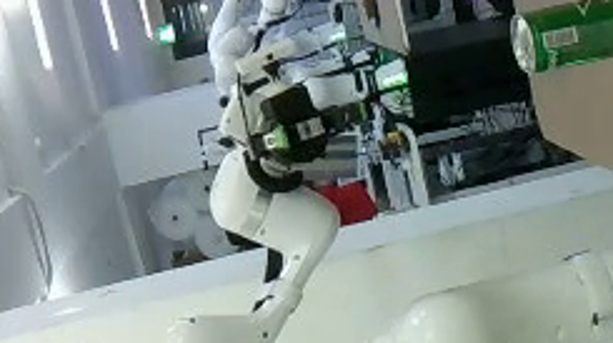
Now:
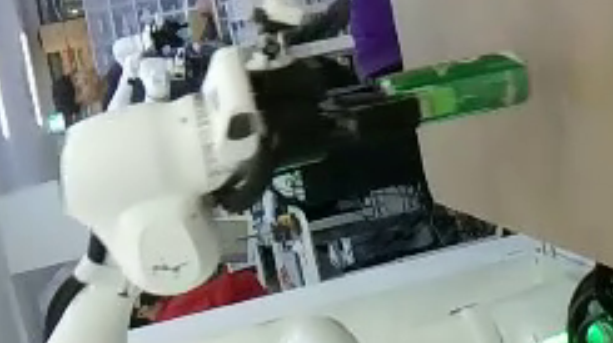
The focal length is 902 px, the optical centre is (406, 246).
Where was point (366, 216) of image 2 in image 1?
[477, 131]
